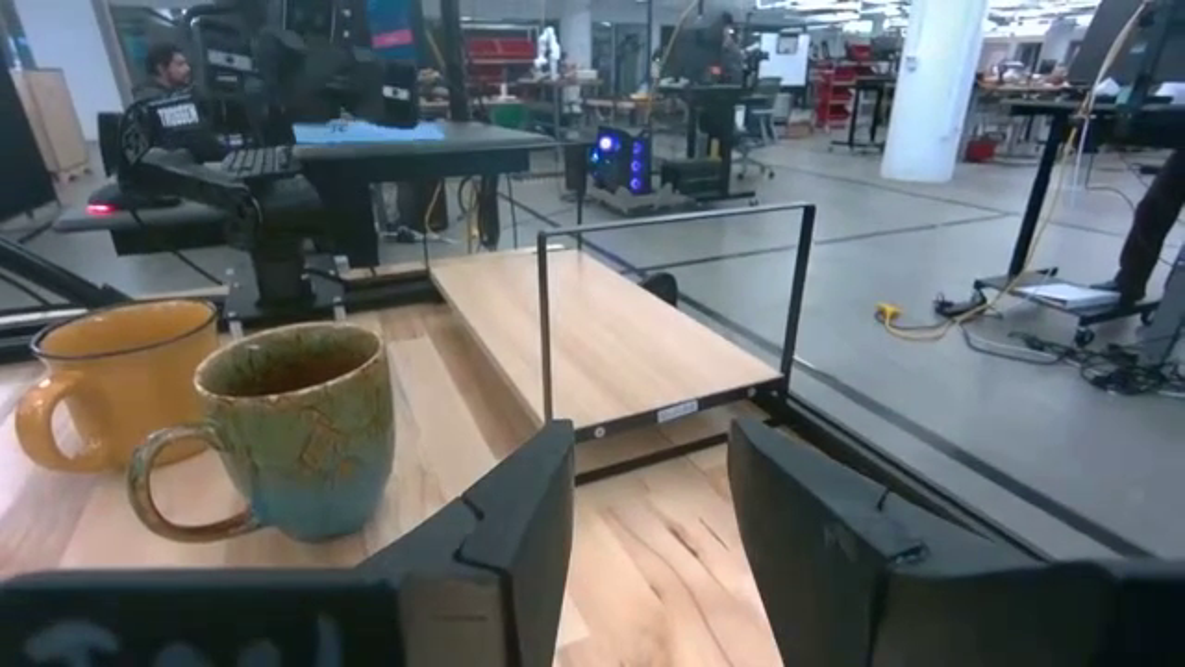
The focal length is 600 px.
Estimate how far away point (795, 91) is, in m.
5.719
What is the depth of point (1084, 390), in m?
2.350
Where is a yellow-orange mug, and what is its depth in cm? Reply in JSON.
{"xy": [121, 354], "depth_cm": 39.3}
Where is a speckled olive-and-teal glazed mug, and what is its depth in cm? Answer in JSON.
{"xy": [315, 478], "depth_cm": 33.2}
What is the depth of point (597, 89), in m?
5.222
